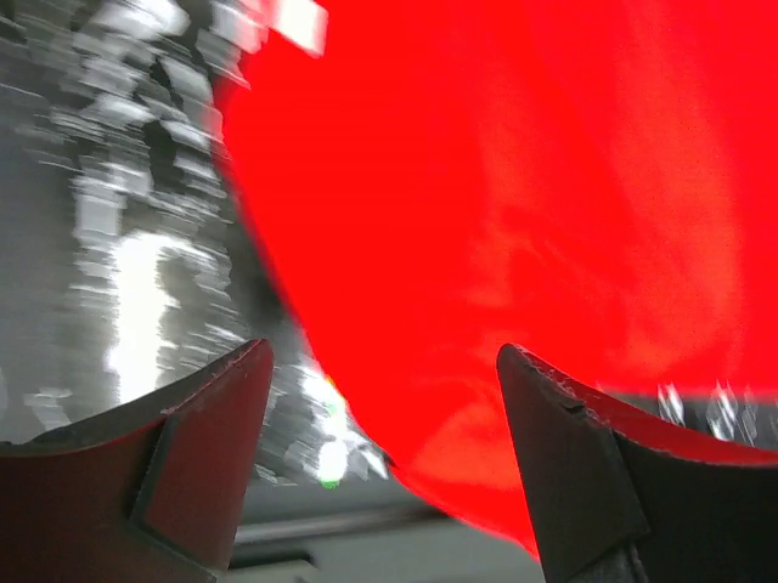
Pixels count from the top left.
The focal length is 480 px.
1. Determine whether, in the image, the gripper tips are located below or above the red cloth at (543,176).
Below.
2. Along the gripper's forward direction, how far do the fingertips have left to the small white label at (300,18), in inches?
9.1in.
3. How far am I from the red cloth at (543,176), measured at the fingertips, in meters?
0.253m.
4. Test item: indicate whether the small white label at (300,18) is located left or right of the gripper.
Left.
